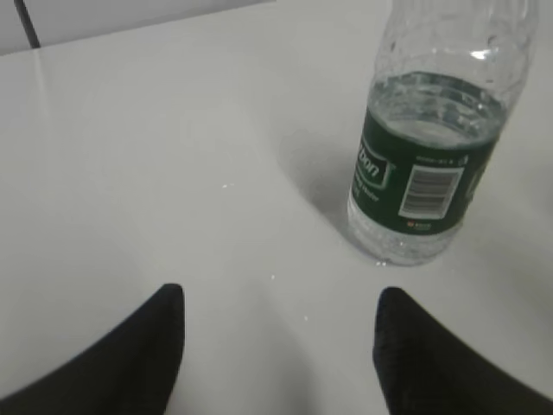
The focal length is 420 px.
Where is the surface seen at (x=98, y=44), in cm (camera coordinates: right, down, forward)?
(-17.5, -14.6, 42.2)

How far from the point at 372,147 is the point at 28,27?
14.80 inches

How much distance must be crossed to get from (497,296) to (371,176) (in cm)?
8.9

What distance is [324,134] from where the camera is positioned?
1.032ft

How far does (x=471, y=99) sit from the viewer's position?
0.166 metres

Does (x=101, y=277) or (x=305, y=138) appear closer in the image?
(x=101, y=277)

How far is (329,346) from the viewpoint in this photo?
19.1 centimetres

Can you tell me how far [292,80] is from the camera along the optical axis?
0.374 meters

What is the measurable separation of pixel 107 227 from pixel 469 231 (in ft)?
0.675

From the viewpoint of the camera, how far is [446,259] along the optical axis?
22.8 cm

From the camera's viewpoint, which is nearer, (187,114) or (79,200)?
(79,200)

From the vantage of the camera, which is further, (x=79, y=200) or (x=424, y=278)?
(x=79, y=200)

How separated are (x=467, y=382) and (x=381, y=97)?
13.0cm

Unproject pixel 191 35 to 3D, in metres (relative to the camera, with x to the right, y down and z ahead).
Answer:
(-0.088, -0.164, 0.443)

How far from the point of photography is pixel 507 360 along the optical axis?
18.7 cm

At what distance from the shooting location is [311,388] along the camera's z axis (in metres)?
0.177

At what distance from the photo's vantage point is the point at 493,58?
16.3 centimetres

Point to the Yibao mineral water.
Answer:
(428, 147)
